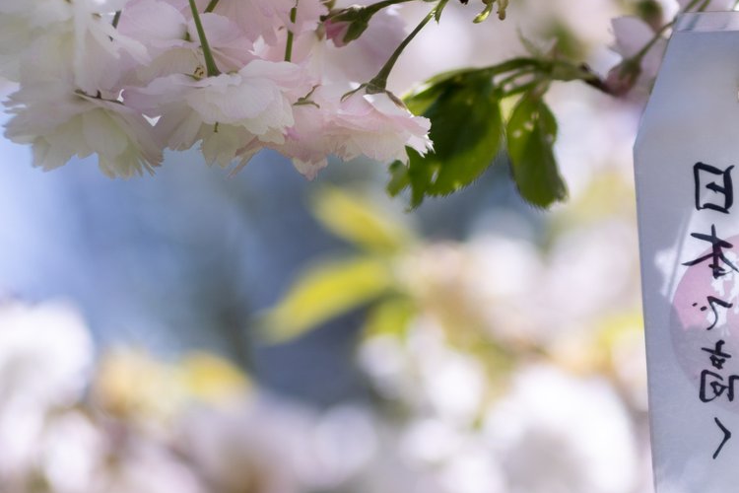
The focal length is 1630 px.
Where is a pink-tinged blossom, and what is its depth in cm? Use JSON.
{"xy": [224, 109], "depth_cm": 35.3}
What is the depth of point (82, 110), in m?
0.36
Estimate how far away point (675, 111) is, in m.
0.39
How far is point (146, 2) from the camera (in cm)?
36.4
